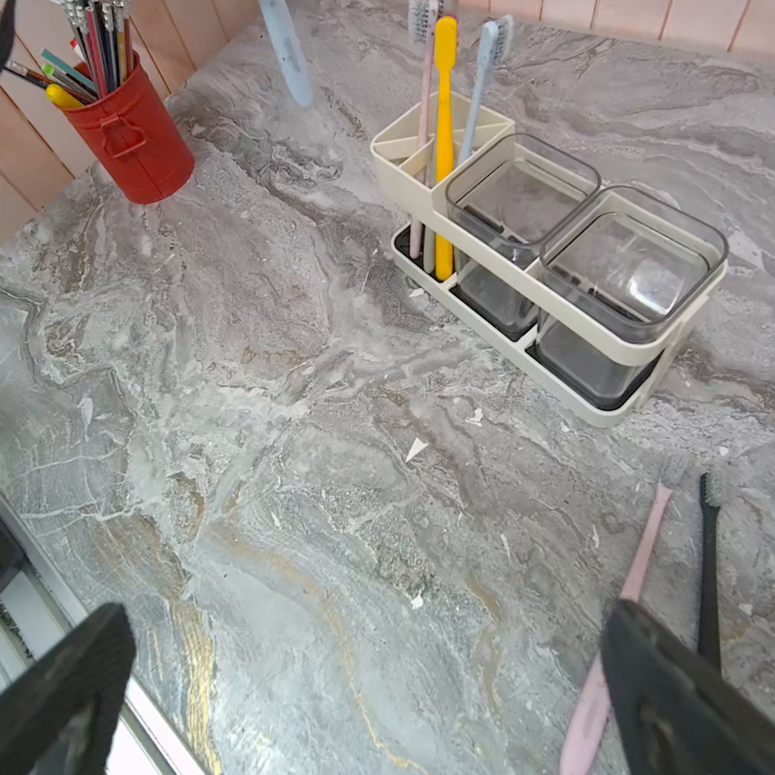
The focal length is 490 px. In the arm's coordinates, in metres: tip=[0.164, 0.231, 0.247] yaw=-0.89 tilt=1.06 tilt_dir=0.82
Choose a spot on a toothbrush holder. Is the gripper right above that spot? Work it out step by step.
Toothbrush holder: at (548, 277)
Spot straight below the gripper: (462, 677)
Error right in the picture ≈ 0.075 m
Error up in the picture ≈ 0.186 m
Picture right, in the arm's axes = (cos(yaw), sin(yaw)) = (cos(-0.89), sin(-0.89)) = (0.629, -0.777)
Picture up, in the arm's axes = (-sin(yaw), cos(yaw)) = (0.777, 0.629)
Move = error right · picture right + error up · picture up = 0.075 · (0.629, -0.777) + 0.186 · (0.777, 0.629) = (0.192, 0.059) m
Target = tip + move = (0.164, 0.231) + (0.192, 0.059) = (0.356, 0.290) m
Length of the move = √(0.192² + 0.059²) = 0.201 m
Lined up (within 0.02 m)? 0.201 ≥ 0.02, so no
